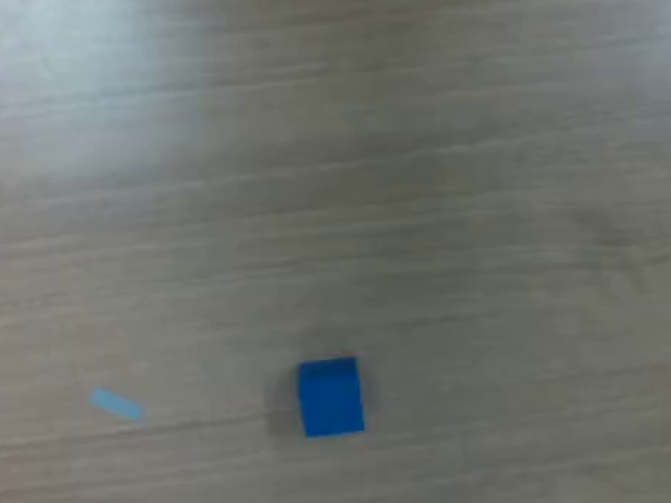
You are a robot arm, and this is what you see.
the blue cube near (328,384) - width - 2.5 cm
